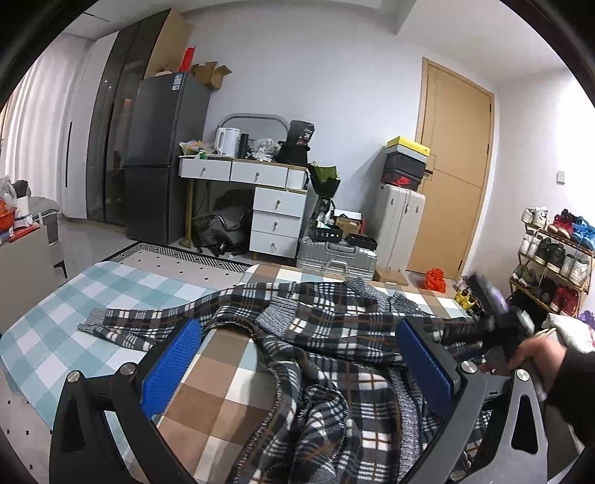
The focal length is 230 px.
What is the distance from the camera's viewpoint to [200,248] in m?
1.664

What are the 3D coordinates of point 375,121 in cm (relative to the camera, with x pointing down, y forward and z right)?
(-109.5, 155.1, 64.9)

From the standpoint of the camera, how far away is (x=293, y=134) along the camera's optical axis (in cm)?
130.0

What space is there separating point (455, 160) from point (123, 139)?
9.669 ft

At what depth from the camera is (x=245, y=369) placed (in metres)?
0.284

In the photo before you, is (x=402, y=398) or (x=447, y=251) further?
(x=447, y=251)

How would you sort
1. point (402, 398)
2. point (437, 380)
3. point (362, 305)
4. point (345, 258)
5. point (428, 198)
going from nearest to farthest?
1. point (437, 380)
2. point (402, 398)
3. point (362, 305)
4. point (345, 258)
5. point (428, 198)

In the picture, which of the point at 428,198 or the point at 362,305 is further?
the point at 428,198

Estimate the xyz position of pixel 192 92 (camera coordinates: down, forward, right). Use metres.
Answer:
(-1.222, 1.256, -0.771)

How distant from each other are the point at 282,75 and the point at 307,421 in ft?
6.821

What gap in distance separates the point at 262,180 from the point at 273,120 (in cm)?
60.6

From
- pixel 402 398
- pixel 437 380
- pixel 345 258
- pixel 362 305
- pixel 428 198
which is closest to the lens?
pixel 437 380

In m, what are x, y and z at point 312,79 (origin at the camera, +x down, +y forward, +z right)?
(-1.431, 1.457, 0.143)

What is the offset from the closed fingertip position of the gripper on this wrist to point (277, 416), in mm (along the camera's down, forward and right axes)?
(118, 48, -17)

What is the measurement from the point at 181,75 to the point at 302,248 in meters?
1.497

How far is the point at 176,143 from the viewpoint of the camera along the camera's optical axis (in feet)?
4.374

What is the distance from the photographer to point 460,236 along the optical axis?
5.981 feet

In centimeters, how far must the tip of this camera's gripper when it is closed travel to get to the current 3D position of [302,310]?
28.8

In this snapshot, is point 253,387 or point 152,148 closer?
point 253,387

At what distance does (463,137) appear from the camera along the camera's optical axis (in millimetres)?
1498

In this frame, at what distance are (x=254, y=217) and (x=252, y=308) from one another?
1129 mm

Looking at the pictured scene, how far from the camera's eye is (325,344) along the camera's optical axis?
1.074ft

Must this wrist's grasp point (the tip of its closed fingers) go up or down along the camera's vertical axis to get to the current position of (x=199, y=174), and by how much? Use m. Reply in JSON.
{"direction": "up", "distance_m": 0.573}

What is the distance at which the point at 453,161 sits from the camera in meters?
1.596

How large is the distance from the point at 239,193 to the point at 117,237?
1157mm

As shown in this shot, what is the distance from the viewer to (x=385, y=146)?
161.4cm

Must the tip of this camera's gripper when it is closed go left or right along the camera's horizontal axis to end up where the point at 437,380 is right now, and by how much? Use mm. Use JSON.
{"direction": "right", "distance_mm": 53}
